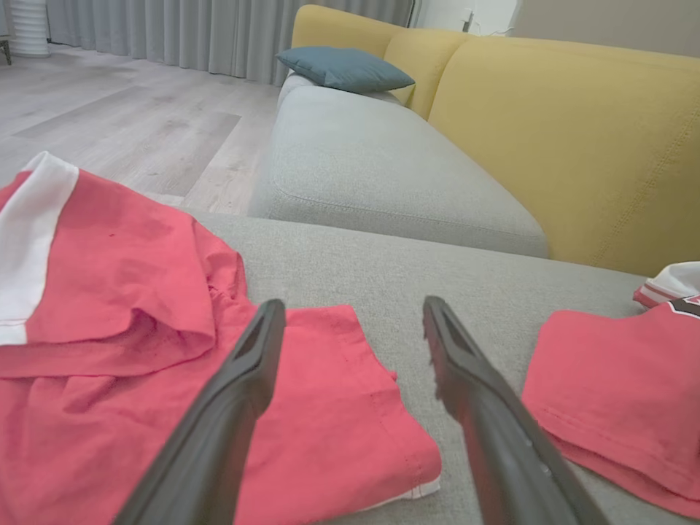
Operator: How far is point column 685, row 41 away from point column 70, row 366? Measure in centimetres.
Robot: Roughly 128.9 cm.
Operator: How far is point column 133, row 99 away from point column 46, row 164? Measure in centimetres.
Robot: Roughly 224.7 cm.
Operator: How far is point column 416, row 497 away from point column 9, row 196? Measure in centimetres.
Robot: Roughly 29.6 cm.
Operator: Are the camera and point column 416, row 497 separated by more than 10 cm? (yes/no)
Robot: Yes.
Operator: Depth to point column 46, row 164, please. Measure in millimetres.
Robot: Roughly 223 mm.
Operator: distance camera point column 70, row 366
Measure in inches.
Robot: Roughly 7.0 in.
